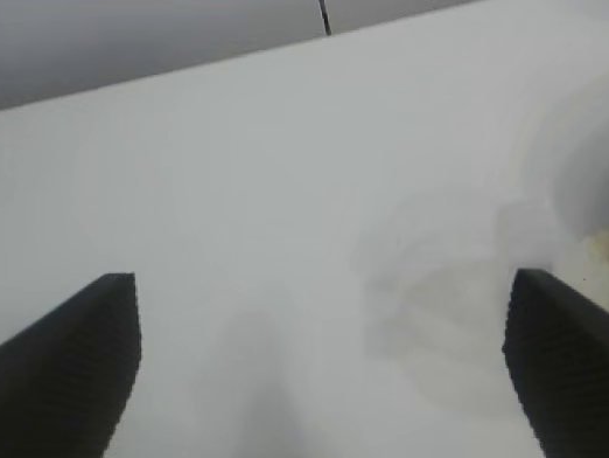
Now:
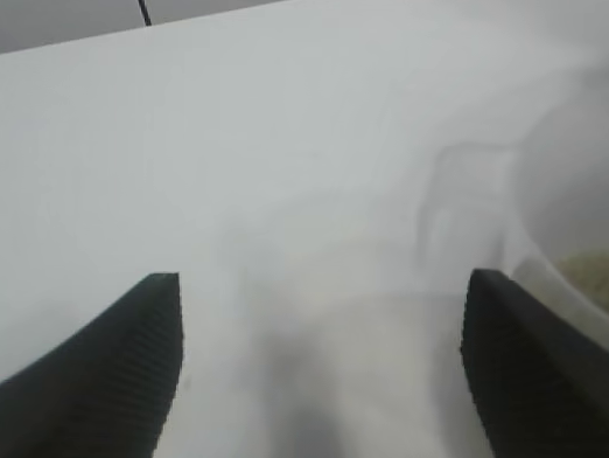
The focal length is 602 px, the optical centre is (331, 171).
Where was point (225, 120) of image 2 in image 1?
[398, 96]
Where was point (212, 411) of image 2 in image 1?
[408, 267]
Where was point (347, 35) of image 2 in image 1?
[485, 31]
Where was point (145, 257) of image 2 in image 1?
[354, 183]
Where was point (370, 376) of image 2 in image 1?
[509, 250]
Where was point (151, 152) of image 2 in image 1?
[348, 118]
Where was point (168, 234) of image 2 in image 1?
[367, 169]
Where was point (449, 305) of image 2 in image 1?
[564, 211]
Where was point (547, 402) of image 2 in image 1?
on the gripper
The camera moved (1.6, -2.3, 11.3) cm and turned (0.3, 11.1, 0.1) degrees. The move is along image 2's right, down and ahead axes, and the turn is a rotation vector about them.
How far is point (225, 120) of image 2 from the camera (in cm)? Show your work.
Match in image 1: (398, 96)
Lens distortion: small
Corrected for the turn = (398, 96) rotated by (-0.3, -11.1, -0.1) degrees = (281, 99)
Parallax in x = 281 - 225 = 56 px
Pixels from centre = 281 - 331 = -50 px
Depth = (focal length * move right - pixels from centre * move ahead) / parallax = (602 * 1.6 - (-50) * 11.3) / 56 = (963.2 - (-565)) / 56 = 1528.2 / 56 = 27.3 cm
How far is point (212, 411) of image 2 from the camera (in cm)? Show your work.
Match in image 1: (408, 267)
Lens distortion: small
Corrected for the turn = (408, 267) rotated by (-0.3, -11.1, -0.1) degrees = (291, 270)
Parallax in y = 270 - 411 = -141 px
Pixels from centre = 270 - 171 = 99 px
Depth = (focal length * move down - pixels from centre * move ahead) / parallax = (602 * (-2.3) - 99 * 11.3) / (-141) = (-1384.6 - 1118.7) / (-141) = -2503.3 / (-141) = 17.8 cm
